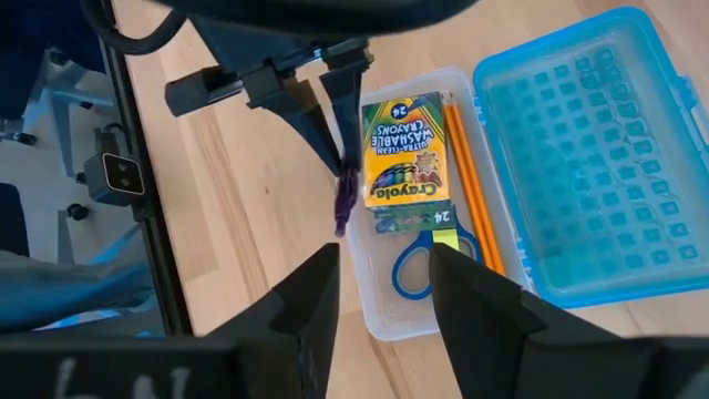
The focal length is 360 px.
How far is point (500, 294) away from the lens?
2.80 inches

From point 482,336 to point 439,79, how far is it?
31.7 cm

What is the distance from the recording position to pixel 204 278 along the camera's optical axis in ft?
1.221

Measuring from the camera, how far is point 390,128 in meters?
0.317

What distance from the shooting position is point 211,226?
38.1cm

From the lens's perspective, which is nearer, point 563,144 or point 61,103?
point 563,144

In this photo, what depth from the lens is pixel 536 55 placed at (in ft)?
1.037

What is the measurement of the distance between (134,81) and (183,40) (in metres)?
0.081

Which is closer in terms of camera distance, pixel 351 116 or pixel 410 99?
pixel 351 116

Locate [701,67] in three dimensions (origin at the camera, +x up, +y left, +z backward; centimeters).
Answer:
(11.3, -29.5, -29.9)

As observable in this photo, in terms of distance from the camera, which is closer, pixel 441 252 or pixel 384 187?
pixel 441 252

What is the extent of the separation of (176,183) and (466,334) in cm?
39.5

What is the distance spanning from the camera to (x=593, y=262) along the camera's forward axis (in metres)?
0.286

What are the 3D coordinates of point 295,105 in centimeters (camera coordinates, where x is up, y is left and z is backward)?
(6.1, 3.6, -22.8)

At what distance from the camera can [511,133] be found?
0.322m

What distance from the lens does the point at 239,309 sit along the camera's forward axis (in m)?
0.357

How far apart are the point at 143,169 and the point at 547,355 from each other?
1.459ft

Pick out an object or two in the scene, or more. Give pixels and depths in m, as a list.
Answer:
- teal lid [586,166]: 0.298 m
